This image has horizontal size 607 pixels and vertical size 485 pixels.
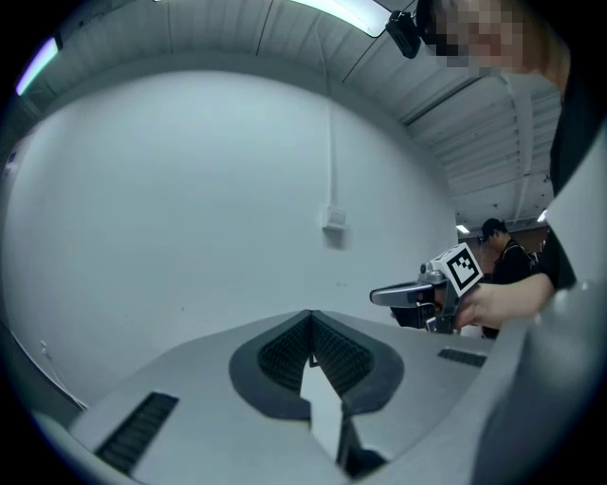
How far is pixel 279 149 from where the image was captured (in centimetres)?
53.9

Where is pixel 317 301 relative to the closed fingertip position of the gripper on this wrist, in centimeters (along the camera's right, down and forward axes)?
(3.8, 18.1, 41.7)

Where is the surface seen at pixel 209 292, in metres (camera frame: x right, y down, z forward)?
(-0.308, 0.165, 0.395)

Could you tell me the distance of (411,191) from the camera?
89.8 cm

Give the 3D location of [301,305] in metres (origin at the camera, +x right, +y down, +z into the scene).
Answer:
(-0.016, 0.238, 0.502)

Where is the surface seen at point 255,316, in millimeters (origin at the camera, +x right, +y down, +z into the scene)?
(-169, 258, 439)

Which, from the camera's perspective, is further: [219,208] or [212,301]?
[219,208]

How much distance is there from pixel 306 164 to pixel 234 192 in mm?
325

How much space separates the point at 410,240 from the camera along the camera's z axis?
0.81m

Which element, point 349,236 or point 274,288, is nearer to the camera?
point 274,288

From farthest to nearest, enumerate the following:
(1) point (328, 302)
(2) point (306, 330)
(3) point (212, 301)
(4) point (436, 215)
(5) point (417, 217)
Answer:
(4) point (436, 215)
(5) point (417, 217)
(1) point (328, 302)
(3) point (212, 301)
(2) point (306, 330)

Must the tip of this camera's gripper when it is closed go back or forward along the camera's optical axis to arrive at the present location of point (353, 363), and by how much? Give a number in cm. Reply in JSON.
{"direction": "back", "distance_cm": 5.0}

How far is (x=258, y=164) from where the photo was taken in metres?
0.50

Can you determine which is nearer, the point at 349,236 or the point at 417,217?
the point at 349,236

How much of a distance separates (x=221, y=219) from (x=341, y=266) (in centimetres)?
49.2

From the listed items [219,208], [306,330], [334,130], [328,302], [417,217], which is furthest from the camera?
[417,217]

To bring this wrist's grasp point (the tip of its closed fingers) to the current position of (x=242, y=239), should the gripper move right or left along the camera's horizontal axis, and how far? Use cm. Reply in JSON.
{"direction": "left", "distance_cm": 21.8}

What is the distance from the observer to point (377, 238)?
27.10 inches

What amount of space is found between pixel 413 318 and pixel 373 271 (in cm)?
48.1

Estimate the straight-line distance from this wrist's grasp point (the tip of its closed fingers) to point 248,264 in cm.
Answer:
39.6

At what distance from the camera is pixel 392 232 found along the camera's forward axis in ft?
2.44

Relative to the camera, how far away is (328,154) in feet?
2.07

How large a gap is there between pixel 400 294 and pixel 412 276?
2.679 feet

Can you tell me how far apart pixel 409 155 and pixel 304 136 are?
104.2 centimetres

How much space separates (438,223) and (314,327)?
1603mm

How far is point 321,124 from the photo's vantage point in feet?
2.12

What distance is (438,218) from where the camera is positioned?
1080 mm
